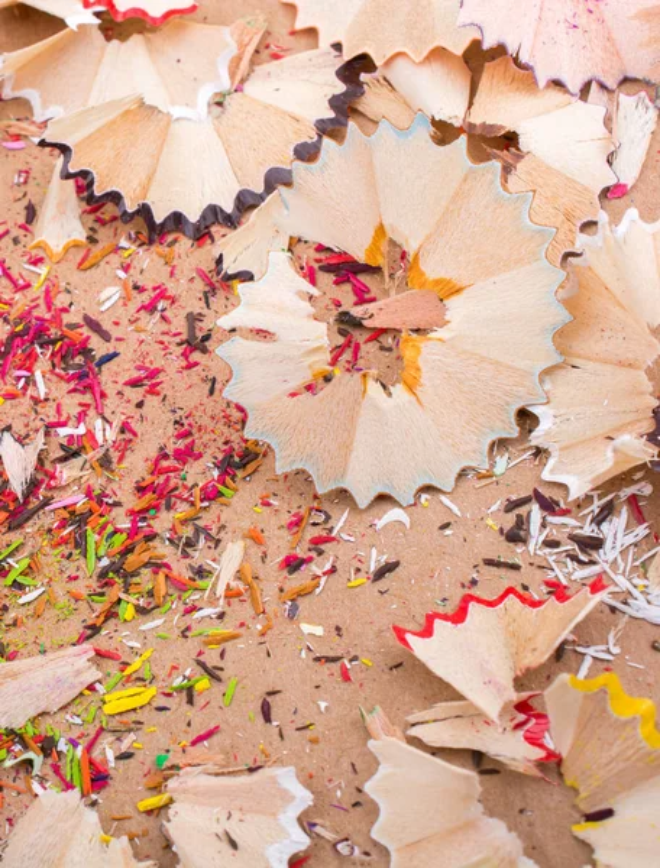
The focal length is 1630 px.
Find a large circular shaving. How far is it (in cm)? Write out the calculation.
Position in the image: (445, 298)
Edge pixels: (355, 498), (427, 122)
Span in pixels = √((427 − 355)² + (498 − 122)²) = 383 px
Physical span ≈ 2.9 cm
Distance from the camera = focal length × physical span ÷ span in pixels = 1630 × 2.9 ÷ 383 = 12.3 cm
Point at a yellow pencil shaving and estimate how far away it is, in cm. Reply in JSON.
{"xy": [129, 702], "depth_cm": 11.7}
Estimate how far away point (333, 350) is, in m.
0.13
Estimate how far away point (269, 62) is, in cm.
14.2
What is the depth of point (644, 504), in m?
0.12
